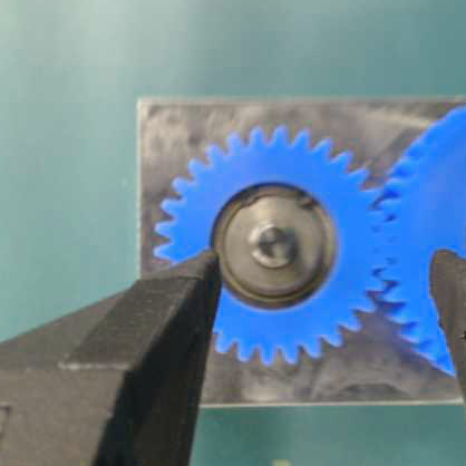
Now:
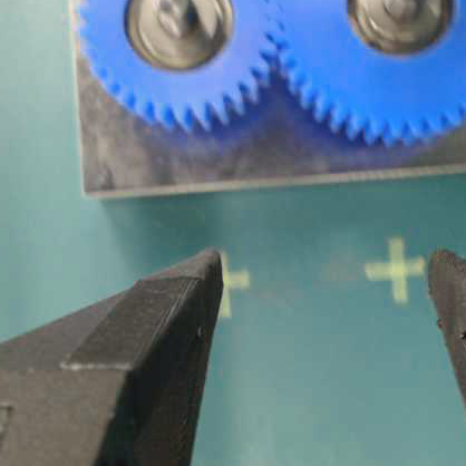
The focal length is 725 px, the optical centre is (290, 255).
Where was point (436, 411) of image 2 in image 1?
out of view
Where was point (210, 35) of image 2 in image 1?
[307, 268]
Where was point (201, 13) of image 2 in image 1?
[301, 245]
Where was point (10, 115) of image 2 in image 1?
[56, 289]
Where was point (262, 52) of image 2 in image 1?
[367, 291]
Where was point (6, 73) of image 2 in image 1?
[54, 241]
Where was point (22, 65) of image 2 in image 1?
[73, 233]
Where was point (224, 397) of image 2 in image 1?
out of view
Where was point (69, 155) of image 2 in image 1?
hidden
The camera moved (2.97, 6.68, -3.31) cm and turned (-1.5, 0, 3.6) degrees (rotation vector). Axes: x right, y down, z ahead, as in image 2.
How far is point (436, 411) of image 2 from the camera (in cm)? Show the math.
Match in image 1: out of view, so can't triangulate
Estimated depth ≈ 29.4 cm
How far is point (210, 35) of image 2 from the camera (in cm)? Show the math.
Match in image 1: (307, 268)
Lens distortion: small
With the camera's turn undone = (307, 268) rotated by (1.5, 0, -3.6) degrees = (307, 248)
Shift in y = 248 - 35 = 213 px
Pixels from centre = 248 - 255 = -7 px
Depth = (focal length · move down - pixels from centre · move ahead) / shift = (725 · 6.68 - (-7) · (-3.31)) / 213 = (4843 - 23.17) / 213 = 4819.83 / 213 = 22.6 cm
